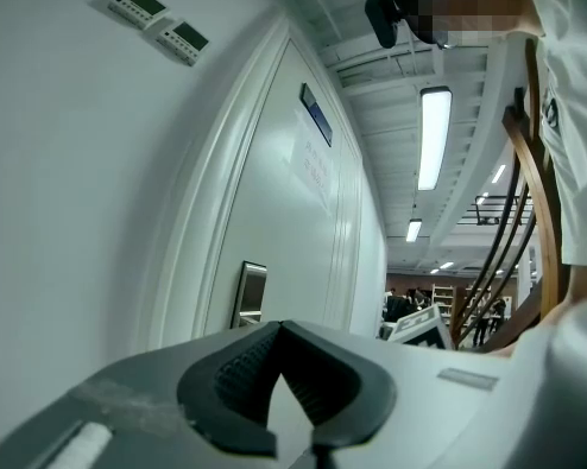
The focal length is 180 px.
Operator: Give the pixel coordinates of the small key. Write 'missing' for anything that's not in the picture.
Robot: missing
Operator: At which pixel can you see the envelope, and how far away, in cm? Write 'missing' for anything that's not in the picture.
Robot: missing
Operator: What's the range from the camera to the lock plate? Report lengths in cm. Use a full sentence. Write 'missing' for anything that's not in the picture.
Robot: Seen from the camera, the lock plate lies at a depth of 35.4 cm.
